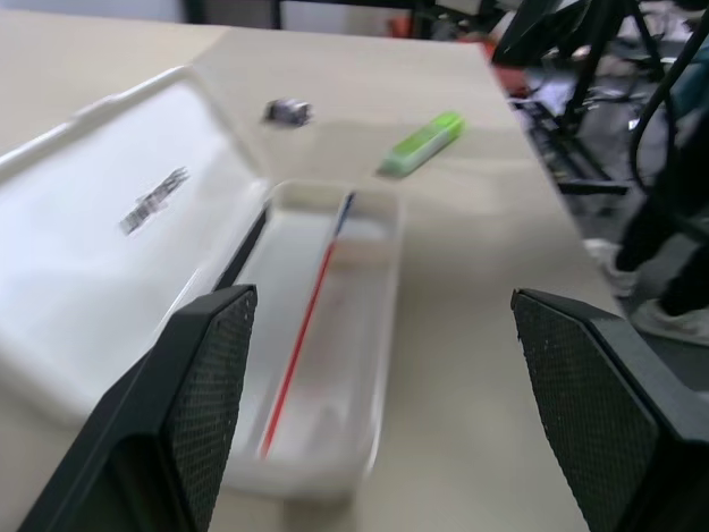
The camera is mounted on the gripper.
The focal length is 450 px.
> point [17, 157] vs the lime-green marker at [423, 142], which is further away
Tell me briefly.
That would be the lime-green marker at [423, 142].
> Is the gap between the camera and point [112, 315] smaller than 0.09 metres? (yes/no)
no
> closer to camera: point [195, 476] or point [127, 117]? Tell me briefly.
Going with point [195, 476].
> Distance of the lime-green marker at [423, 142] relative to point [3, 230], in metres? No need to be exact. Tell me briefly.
Roughly 0.29 metres.
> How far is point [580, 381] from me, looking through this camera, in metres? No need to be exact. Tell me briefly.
Somewhere near 0.07 metres.
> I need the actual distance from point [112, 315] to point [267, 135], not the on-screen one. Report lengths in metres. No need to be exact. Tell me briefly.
Around 0.25 metres.
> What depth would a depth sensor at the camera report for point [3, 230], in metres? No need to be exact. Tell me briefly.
Its depth is about 0.14 metres.
